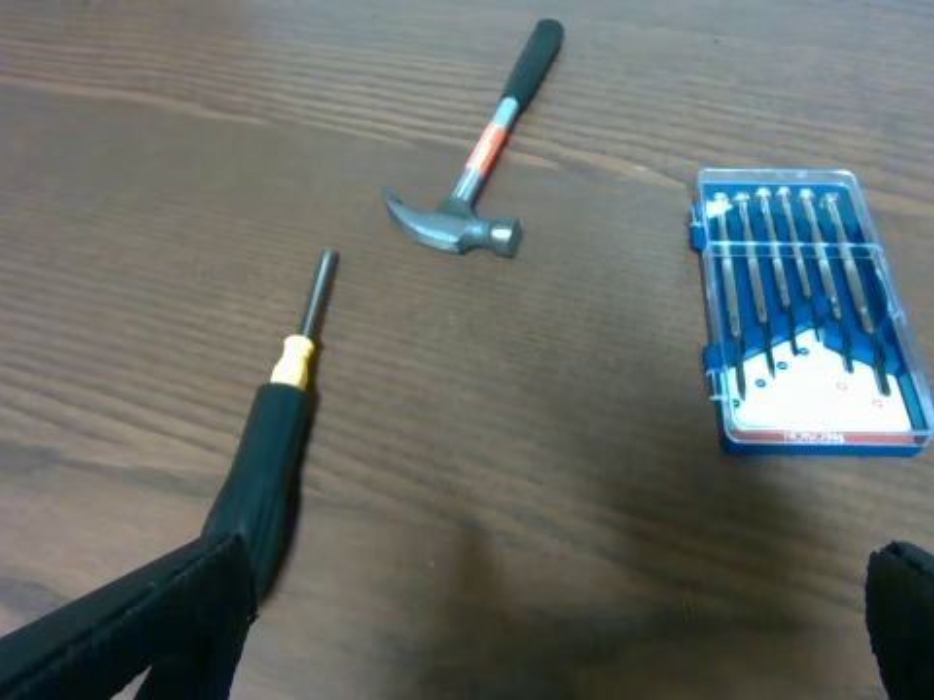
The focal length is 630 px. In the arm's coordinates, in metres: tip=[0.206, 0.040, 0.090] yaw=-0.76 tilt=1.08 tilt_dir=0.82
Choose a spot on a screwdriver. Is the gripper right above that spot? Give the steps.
Screwdriver: pixel (250, 514)
Spot straight below the gripper: (563, 681)
Error right in the image ≈ -0.096 m
Error up in the image ≈ 0.043 m
Image right, in the arm's axes = (cos(yaw), sin(yaw)) = (cos(-0.76), sin(-0.76)) = (0.725, -0.689)
Image up, in the arm's axes = (-sin(yaw), cos(yaw)) = (0.689, 0.725)
Move = error right × image right + error up × image up = -0.096 × (0.725, -0.689) + 0.043 × (0.689, 0.725) = (-0.040, 0.097) m
Target = tip + move = (0.206, 0.040) + (-0.040, 0.097) = (0.166, 0.137) m
Length of the move = √((-0.040)² + 0.097²) = 0.105 m
Lined up (within 0.02 m)? 0.105 ≥ 0.02, so no
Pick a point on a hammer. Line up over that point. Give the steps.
Hammer: pixel (448, 230)
Spot straight below the gripper: (563, 681)
Error right in the image ≈ -0.049 m
Error up in the image ≈ 0.169 m
Image right, in the arm's axes = (cos(yaw), sin(yaw)) = (cos(-0.76), sin(-0.76)) = (0.725, -0.689)
Image up, in the arm's axes = (-sin(yaw), cos(yaw)) = (0.689, 0.725)
Move = error right × image right + error up × image up = -0.049 × (0.725, -0.689) + 0.169 × (0.689, 0.725) = (0.081, 0.156) m
Target = tip + move = (0.206, 0.040) + (0.081, 0.156) = (0.287, 0.196) m
Length of the move = √(0.081² + 0.156²) = 0.176 m
Lined up already (within 0.02 m)? 0.176 ≥ 0.02, so no
